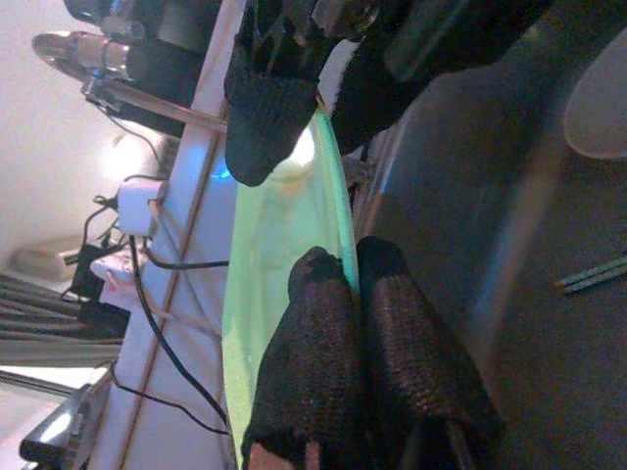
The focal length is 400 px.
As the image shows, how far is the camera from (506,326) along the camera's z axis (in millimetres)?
427

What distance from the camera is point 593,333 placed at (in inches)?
13.18

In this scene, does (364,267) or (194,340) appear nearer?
(364,267)

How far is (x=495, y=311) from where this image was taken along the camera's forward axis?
0.442 metres

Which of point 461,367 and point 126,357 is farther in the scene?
point 126,357

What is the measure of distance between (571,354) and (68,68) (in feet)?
1.549

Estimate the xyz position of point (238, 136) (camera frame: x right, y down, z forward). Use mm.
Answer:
(-26, -34, 131)

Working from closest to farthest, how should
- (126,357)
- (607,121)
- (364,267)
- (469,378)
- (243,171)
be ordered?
(469,378) < (364,267) < (243,171) < (607,121) < (126,357)

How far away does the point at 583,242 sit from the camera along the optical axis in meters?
0.370

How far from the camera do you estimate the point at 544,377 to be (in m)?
0.367

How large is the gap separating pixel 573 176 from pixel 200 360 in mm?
492

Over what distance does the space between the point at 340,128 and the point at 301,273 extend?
0.273 ft

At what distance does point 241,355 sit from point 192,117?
30.2cm

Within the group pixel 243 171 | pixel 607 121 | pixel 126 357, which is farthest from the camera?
pixel 126 357

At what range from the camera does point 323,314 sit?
0.226ft

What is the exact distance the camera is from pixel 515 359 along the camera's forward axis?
1.323 ft

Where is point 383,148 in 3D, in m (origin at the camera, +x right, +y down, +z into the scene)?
(0.077, -0.108, 0.465)

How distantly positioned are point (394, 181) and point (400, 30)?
0.368 meters

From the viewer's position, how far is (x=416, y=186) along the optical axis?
0.447 meters

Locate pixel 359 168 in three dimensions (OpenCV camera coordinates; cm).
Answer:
(4.9, -8.4, 46.8)

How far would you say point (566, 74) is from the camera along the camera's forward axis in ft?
1.354

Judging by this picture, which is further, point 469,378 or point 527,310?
point 527,310
